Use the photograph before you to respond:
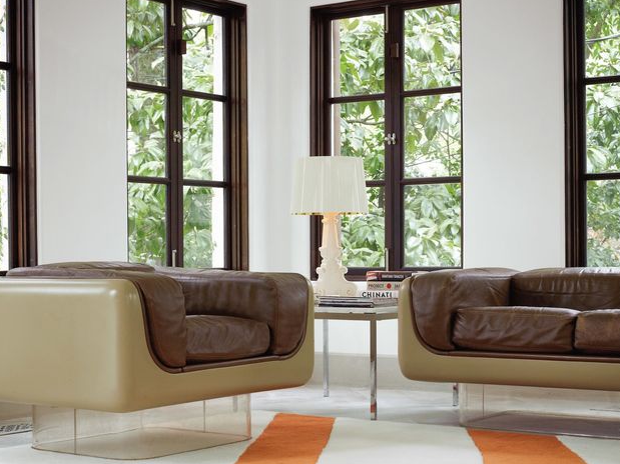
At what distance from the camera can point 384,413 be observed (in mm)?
5145

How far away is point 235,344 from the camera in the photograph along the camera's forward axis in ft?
13.4

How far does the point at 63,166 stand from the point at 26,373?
1740 mm

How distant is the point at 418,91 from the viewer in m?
6.44

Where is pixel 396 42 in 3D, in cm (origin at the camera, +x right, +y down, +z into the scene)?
(52, -115, 651)

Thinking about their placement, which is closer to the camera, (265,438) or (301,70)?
(265,438)

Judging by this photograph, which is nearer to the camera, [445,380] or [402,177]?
[445,380]

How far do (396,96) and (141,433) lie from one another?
3.02m

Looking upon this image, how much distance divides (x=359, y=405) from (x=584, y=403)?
1.39m

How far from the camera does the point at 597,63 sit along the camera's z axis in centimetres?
590

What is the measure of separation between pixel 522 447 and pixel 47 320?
1.84 meters

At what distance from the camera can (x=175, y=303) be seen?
3.79 metres

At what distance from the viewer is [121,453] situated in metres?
3.90

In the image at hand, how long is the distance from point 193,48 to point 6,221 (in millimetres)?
1754

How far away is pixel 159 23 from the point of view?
20.4 feet

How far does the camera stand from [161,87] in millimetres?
6206

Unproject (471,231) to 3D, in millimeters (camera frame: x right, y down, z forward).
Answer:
(922, -3, 6116)

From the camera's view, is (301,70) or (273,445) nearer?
(273,445)

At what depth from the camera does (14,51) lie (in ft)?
17.6

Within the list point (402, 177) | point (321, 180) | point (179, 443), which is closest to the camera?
point (179, 443)

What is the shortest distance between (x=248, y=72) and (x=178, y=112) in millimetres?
598

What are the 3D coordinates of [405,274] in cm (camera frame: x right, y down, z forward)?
(49, 22, 554)

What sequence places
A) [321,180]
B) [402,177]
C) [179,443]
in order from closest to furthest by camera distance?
[179,443]
[321,180]
[402,177]
